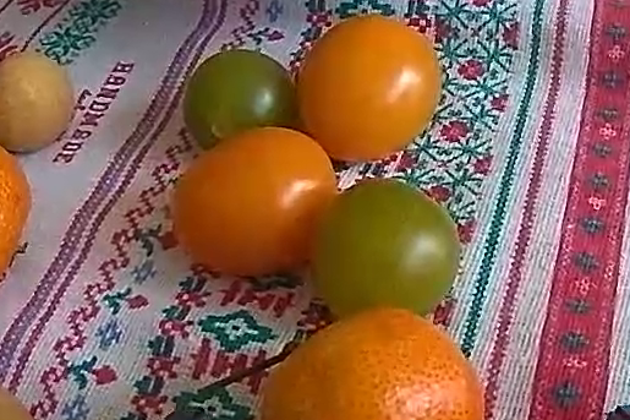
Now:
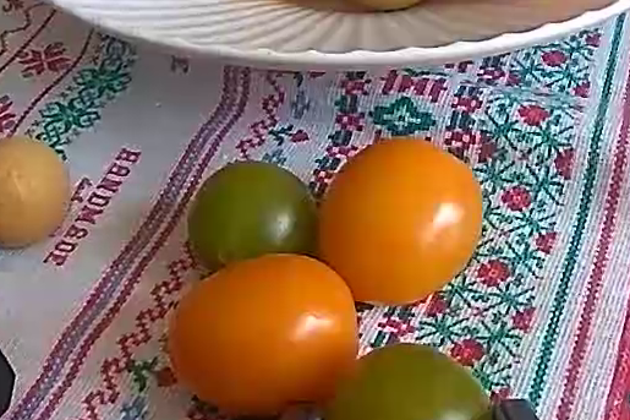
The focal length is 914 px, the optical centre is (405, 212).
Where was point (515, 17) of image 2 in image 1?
out of view
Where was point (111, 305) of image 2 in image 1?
[117, 188]
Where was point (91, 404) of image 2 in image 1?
[105, 270]
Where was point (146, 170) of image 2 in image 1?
[140, 77]
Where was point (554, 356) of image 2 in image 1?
[513, 192]
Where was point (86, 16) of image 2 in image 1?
out of view
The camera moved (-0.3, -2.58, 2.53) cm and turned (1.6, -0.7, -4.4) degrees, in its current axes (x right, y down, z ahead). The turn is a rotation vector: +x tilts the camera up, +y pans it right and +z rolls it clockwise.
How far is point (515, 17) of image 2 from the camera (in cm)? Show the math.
Match in image 1: out of view, so can't triangulate
Depth: about 21.9 cm
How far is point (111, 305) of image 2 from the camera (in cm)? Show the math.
Match in image 1: (117, 188)
Lens distortion: too large to triangulate
Depth: about 19.3 cm
